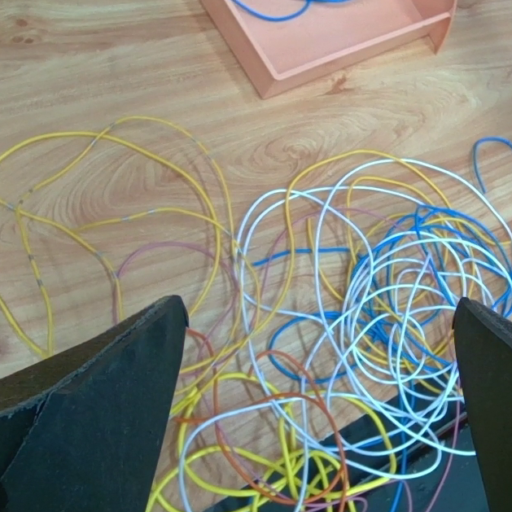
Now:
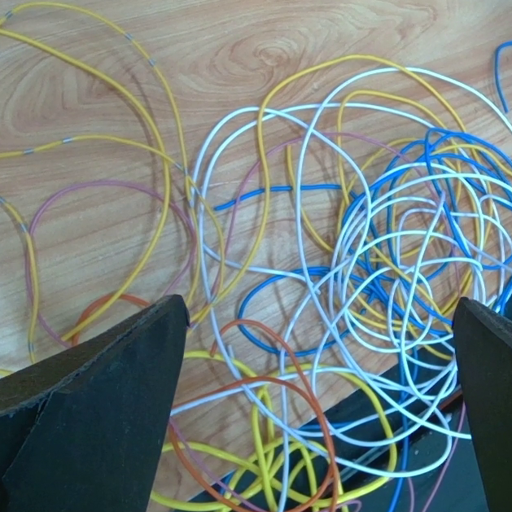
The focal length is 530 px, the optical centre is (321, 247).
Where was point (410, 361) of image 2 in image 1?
[408, 392]
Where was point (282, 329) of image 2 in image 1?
[303, 360]
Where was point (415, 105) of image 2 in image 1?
[409, 187]
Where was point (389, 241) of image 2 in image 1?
[388, 292]
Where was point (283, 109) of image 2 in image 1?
[305, 190]
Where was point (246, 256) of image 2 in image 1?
[275, 302]
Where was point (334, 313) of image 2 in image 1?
[344, 350]
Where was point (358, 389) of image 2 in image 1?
[365, 414]
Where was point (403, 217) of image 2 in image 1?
[400, 275]
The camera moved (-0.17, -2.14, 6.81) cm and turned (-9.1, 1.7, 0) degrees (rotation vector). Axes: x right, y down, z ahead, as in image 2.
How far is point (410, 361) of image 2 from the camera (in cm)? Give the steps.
Same point in image 1: (408, 392)
Lens distortion: small
With the camera's turn undone = (408, 392) rotated by (9.1, -1.7, 0) degrees = (390, 304)
Parallax in y = 304 - 361 = -57 px
Pixels from centre = 304 - 247 = 57 px
Depth = (focal length * move down - pixels from centre * move ahead) / parallax = (530 * (-2.14) - 57 * 6.81) / (-57) = (-1134.2 - 388.17) / (-57) = -1522.37 / (-57) = 26.7 cm
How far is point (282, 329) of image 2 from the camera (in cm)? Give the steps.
Same point in image 1: (303, 360)
Lens distortion: small
With the camera's turn undone = (303, 360) rotated by (9.1, -1.7, 0) degrees = (288, 274)
Parallax in y = 274 - 329 = -55 px
Pixels from centre = 274 - 247 = 27 px
Depth = (focal length * move down - pixels from centre * move ahead) / parallax = (530 * (-2.14) - 27 * 6.81) / (-55) = (-1134.2 - 183.87) / (-55) = -1318.07 / (-55) = 24.0 cm
